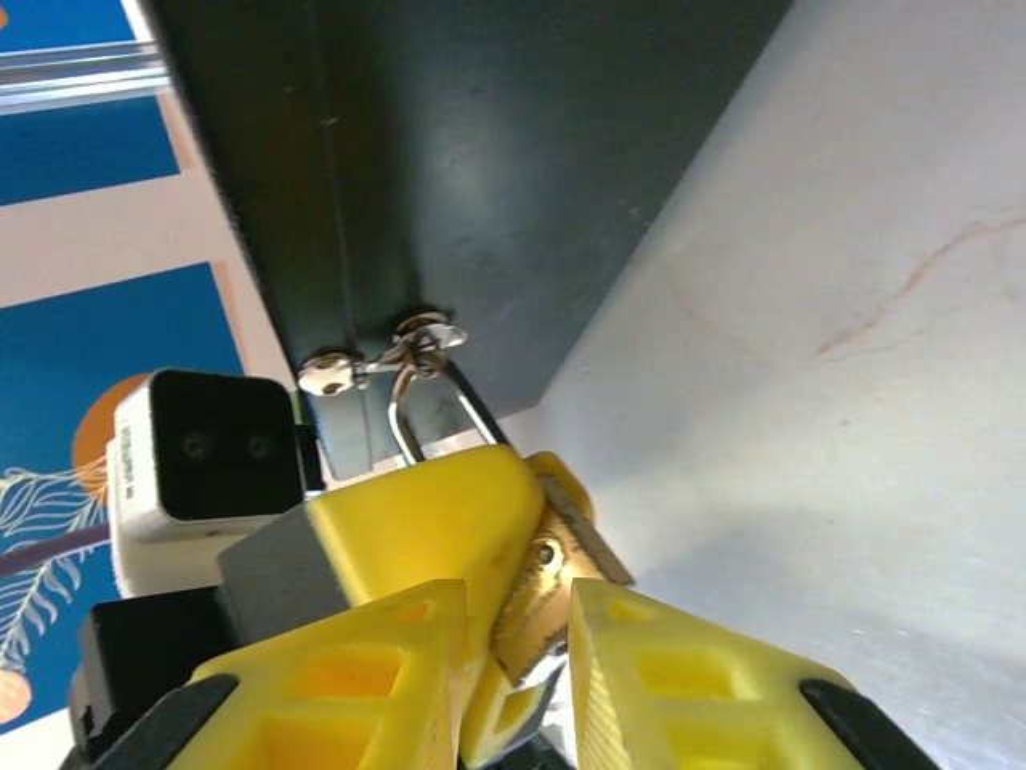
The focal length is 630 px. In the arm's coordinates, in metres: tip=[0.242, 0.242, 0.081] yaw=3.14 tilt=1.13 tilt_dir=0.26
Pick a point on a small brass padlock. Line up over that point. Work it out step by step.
Small brass padlock: at (565, 565)
Going straight down, the gripper lands at: (859, 460)
Error right in the picture ≈ -0.007 m
Error up in the picture ≈ -0.005 m
Picture right, in the arm's axes = (cos(yaw), sin(yaw)) = (cos(3.14), sin(3.14)) = (-1.000, 0.002)
Picture up, in the arm's axes = (-sin(yaw), cos(yaw)) = (-0.002, -1.000)
Move = error right × picture right + error up × picture up = -0.007 × (-1.000, 0.002) + (-0.005) × (-0.002, -1.000) = (0.007, 0.005) m
Goal = tip + move = (0.242, 0.242) + (0.007, 0.005) = (0.249, 0.247) m
Length of the move = √(0.007² + 0.005²) = 0.009 m
Lined up before the move (within 0.02 m)? 0.009 < 0.02, so yes
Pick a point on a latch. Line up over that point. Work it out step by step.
Latch: at (385, 356)
Going straight down, the gripper lands at: (859, 460)
Error right in the picture ≈ -0.073 m
Error up in the picture ≈ -0.003 m
Picture right, in the arm's axes = (cos(yaw), sin(yaw)) = (cos(3.14), sin(3.14)) = (-1.000, 0.002)
Picture up, in the arm's axes = (-sin(yaw), cos(yaw)) = (-0.002, -1.000)
Move = error right × picture right + error up × picture up = -0.073 × (-1.000, 0.002) + (-0.003) × (-0.002, -1.000) = (0.073, 0.003) m
Goal = tip + move = (0.242, 0.242) + (0.073, 0.003) = (0.315, 0.245) m
Length of the move = √(0.073² + 0.003²) = 0.073 m
Lined up before the move (within 0.02 m)? 0.073 ≥ 0.02, so no
